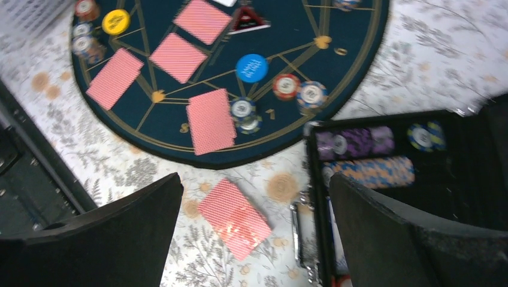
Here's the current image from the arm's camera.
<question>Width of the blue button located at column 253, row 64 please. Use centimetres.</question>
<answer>5 cm, roughly.</answer>
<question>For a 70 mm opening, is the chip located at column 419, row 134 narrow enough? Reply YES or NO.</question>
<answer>YES</answer>
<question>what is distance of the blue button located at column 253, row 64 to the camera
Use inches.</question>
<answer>Estimated at 17 in.</answer>
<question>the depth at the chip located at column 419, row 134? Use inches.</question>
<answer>The camera is 14 in from the chip located at column 419, row 134.</answer>
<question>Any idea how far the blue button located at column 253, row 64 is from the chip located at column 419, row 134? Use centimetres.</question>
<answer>approx 27 cm</answer>
